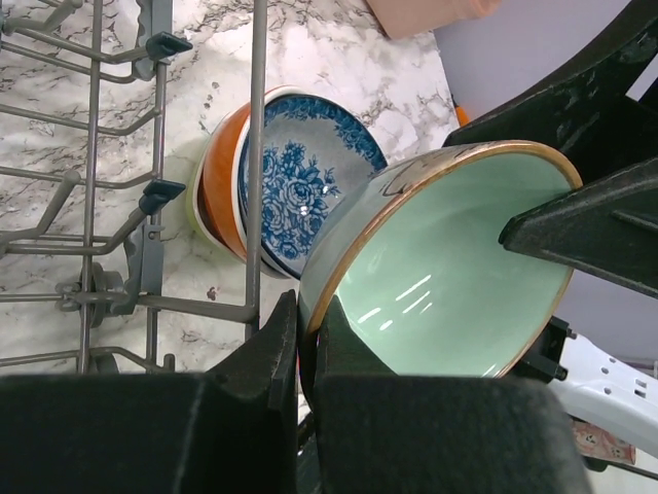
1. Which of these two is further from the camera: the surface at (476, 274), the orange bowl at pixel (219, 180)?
the orange bowl at pixel (219, 180)
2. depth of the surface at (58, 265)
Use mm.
224 mm
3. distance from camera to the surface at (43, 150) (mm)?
222 mm
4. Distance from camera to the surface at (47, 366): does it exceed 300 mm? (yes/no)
no
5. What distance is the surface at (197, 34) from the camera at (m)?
0.293 m
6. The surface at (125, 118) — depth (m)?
0.254 m
